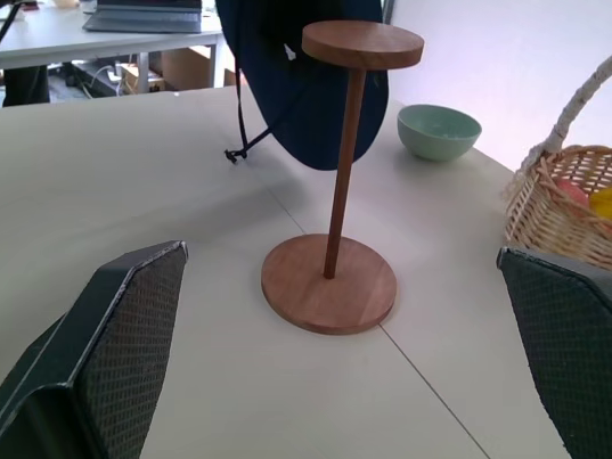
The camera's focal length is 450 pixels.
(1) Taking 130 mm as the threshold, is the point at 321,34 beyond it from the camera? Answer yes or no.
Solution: Yes.
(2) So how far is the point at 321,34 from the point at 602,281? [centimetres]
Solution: 29.2 cm.
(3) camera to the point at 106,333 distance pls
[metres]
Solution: 0.062 m.
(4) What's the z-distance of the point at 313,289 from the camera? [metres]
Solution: 0.442 m.
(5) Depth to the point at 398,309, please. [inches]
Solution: 17.4 in.
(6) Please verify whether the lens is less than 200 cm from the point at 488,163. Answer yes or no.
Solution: Yes.
